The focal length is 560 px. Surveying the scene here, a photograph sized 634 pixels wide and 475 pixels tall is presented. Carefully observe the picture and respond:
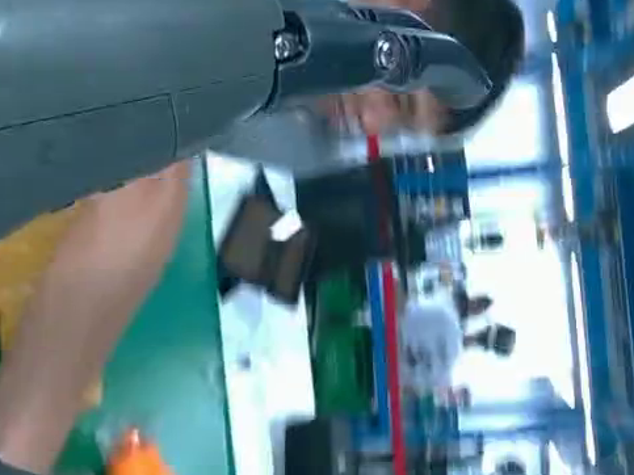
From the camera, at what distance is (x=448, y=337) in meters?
2.568

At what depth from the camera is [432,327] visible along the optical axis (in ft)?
8.475

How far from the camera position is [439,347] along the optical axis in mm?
2577

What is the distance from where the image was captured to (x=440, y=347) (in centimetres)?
257.6
